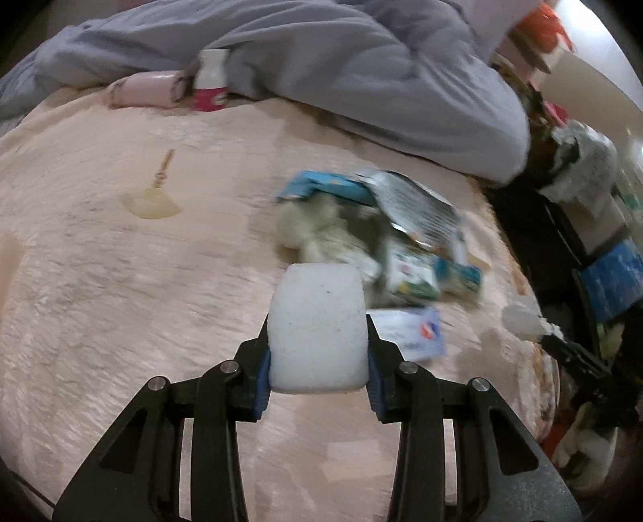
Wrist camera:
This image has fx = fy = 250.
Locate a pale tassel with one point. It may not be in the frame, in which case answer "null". (151, 199)
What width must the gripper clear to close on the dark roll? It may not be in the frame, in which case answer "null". null
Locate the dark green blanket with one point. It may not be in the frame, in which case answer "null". null
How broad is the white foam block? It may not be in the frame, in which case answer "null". The width across the white foam block works out to 3.9cm.
